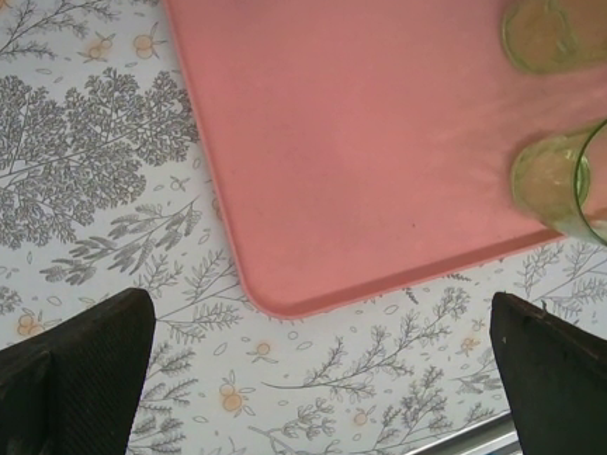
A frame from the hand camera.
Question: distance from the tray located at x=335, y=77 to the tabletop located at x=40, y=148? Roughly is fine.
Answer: 196 millimetres

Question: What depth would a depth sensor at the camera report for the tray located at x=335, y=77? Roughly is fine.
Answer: 373 millimetres

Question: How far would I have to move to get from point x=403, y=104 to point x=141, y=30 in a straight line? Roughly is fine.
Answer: 181 millimetres

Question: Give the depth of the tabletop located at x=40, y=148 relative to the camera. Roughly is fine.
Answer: 350 millimetres

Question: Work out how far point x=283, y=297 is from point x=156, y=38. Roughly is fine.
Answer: 189 millimetres

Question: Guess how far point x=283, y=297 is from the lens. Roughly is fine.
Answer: 378 millimetres

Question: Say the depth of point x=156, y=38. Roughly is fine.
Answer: 357 millimetres

